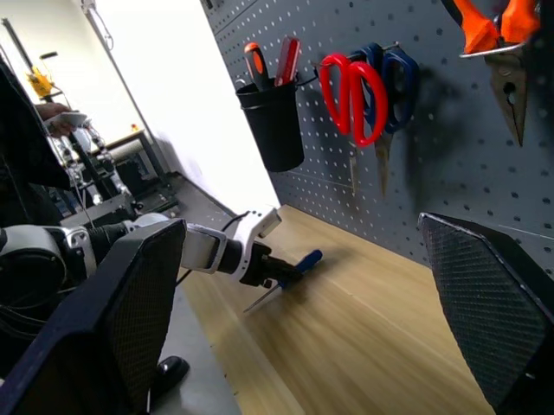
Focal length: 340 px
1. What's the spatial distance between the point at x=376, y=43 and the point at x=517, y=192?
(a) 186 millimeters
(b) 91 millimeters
a
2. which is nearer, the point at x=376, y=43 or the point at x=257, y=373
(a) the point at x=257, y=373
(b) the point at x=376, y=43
b
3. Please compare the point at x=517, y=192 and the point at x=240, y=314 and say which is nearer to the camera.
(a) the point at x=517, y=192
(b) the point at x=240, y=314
a
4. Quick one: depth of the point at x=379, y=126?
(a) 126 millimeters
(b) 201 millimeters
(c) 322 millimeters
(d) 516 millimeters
c
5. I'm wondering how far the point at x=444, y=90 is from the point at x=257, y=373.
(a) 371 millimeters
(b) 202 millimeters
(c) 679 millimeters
a
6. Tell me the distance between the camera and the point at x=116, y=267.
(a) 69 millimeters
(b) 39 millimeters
a
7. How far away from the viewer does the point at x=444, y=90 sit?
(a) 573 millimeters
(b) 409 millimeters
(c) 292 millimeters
c
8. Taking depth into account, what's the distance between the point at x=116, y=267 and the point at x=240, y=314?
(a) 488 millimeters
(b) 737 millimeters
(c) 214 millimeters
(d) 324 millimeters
a
